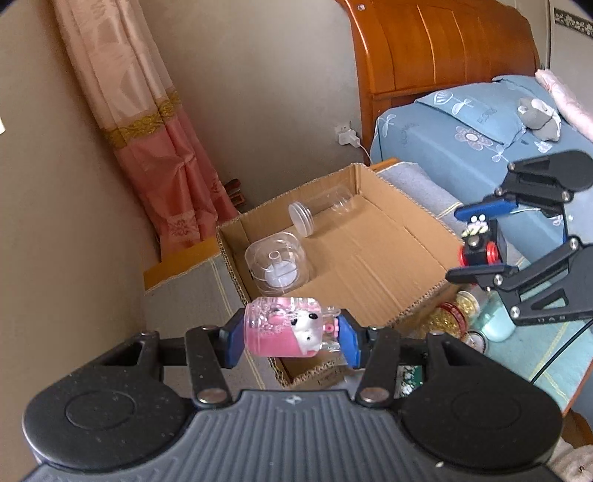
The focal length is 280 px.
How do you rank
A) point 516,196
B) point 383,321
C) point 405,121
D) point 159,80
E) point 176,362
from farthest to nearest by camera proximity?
point 405,121, point 159,80, point 383,321, point 516,196, point 176,362

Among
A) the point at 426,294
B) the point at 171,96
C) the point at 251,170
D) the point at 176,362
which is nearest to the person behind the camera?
the point at 176,362

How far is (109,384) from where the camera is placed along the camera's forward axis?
55mm

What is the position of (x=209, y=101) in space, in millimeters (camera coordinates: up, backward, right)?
(536, -873, -302)

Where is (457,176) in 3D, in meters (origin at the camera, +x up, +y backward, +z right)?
(0.221, -0.711, 0.499)

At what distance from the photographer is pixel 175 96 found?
2.059 ft

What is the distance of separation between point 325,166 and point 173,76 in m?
0.80

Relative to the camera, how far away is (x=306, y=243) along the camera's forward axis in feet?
1.34

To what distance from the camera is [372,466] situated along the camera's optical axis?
3.8cm

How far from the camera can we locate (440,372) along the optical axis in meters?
0.06

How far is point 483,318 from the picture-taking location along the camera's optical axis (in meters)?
0.27

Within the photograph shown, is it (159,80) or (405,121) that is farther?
(405,121)

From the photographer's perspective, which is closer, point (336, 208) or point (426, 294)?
point (426, 294)

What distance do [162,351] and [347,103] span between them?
1.25 m

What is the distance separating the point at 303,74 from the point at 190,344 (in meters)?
1.12

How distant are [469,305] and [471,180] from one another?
1.852ft

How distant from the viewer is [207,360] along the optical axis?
0.255 feet

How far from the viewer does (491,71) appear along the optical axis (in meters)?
1.00

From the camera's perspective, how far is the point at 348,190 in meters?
0.45

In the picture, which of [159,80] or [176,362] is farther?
[159,80]

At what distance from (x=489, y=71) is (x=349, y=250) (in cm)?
152.8

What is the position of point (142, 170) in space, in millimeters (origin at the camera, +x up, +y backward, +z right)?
(209, -635, -400)

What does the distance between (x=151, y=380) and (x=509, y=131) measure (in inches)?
44.83
